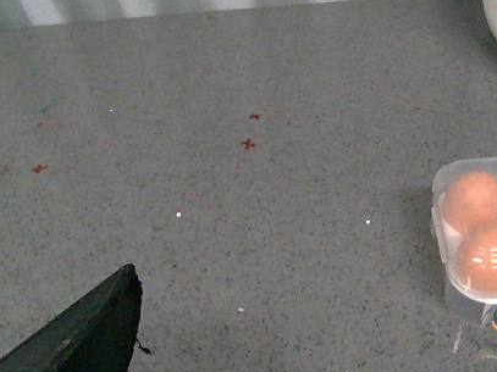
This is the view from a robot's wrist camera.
Prompt: Rotating the image by a half turn, which half holds the box at pixel 473,304, right or left?
[A] right [B] left
Response: B

Prompt: From the camera's perspective, if the gripper moves sideways to knock the smooth brown egg at pixel 492,257 aside, is the gripper side farthest from the smooth brown egg at pixel 492,257 its right or left?
[A] left [B] right
Response: A

